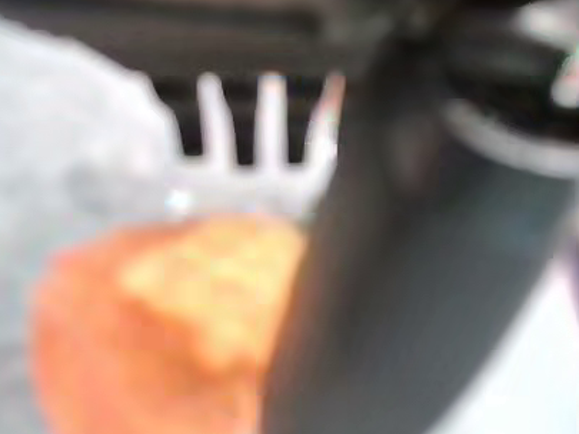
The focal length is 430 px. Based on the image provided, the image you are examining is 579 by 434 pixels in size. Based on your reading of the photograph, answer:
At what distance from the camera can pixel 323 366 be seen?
73 mm

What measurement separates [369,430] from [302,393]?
0.044 feet

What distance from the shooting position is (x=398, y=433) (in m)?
0.078

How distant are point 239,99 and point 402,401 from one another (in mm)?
90

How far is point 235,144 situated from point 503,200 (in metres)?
0.116

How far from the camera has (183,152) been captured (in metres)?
0.148

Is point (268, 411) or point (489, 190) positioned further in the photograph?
point (268, 411)

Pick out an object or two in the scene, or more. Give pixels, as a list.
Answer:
- orange pineapple [156, 361]

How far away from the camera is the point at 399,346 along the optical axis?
0.066 meters

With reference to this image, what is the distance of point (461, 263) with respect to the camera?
56 millimetres

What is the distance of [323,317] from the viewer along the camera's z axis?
2.74 inches

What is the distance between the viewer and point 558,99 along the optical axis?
55 millimetres

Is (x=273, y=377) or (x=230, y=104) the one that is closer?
(x=273, y=377)

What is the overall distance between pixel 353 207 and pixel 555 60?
0.030 metres

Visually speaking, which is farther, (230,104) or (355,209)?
(230,104)

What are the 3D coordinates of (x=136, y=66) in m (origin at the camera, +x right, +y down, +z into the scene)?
(-0.024, -0.024, 0.066)

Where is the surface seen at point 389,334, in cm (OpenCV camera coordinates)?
(1.5, 1.7, 6.5)

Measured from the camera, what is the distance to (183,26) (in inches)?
2.06
